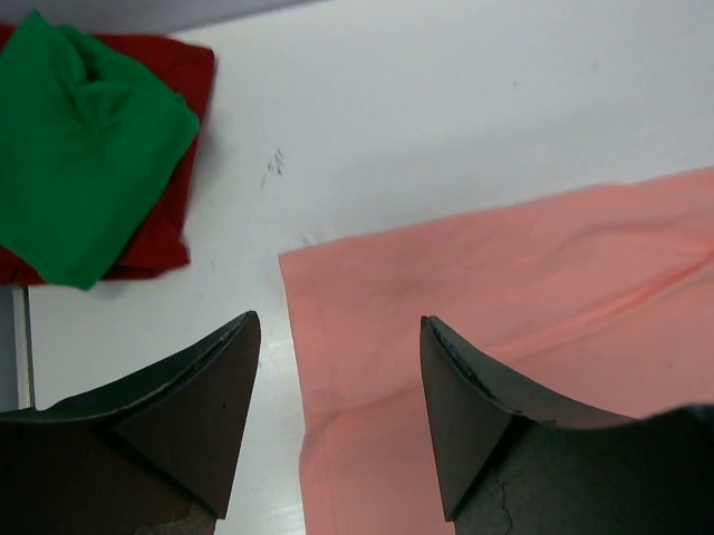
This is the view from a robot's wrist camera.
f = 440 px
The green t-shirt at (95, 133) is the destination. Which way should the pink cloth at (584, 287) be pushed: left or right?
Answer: Left.
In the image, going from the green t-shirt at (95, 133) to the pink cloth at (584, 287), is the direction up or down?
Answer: Down.
